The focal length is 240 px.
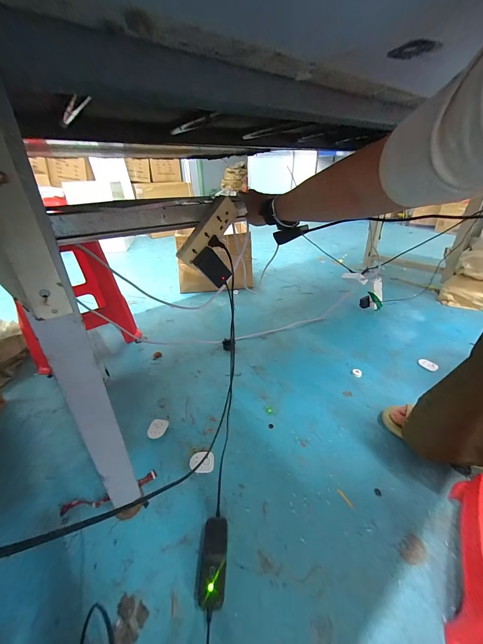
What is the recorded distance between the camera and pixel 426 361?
910mm

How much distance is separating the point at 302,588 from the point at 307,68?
31.17 inches

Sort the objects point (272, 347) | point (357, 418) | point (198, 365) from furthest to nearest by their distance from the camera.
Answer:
1. point (272, 347)
2. point (198, 365)
3. point (357, 418)

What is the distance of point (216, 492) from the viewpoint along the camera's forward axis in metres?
0.55

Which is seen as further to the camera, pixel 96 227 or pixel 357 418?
pixel 357 418

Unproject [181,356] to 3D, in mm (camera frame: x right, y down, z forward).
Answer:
(-242, 141, 983)

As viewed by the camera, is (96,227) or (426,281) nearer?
(96,227)

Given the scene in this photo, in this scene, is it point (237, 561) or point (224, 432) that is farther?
point (224, 432)

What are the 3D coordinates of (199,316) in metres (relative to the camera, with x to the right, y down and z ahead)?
(-0.220, -0.026, 1.271)

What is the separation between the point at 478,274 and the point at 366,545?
1336mm

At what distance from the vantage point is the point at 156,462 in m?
0.60

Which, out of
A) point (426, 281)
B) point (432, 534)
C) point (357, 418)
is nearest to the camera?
point (432, 534)

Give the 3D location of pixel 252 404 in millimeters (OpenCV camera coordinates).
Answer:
(34, 257, 763)

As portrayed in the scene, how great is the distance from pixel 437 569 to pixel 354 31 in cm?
82.6

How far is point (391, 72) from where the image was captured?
1.188 feet

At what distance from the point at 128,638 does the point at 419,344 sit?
46.92 inches

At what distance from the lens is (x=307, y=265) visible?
2.11 m

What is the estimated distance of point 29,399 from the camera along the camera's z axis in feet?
2.63

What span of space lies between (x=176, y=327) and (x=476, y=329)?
1.38 m

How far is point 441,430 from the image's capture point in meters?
0.53

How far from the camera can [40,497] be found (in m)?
0.57

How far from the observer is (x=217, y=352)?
1.00 meters

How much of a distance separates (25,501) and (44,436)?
7.01 inches
